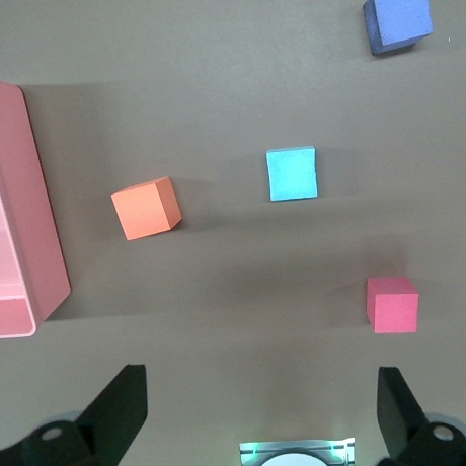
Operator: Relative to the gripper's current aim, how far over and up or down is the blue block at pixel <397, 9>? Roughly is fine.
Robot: right: 131 mm and up: 281 mm
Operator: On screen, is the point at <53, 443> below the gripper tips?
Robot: yes
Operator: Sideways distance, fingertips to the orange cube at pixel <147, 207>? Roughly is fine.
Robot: left: 168 mm
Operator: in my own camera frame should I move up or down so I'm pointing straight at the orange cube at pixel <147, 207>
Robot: up
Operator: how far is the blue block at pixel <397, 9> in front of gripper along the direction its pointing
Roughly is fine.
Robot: 298 mm
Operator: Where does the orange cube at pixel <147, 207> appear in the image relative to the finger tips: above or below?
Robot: above
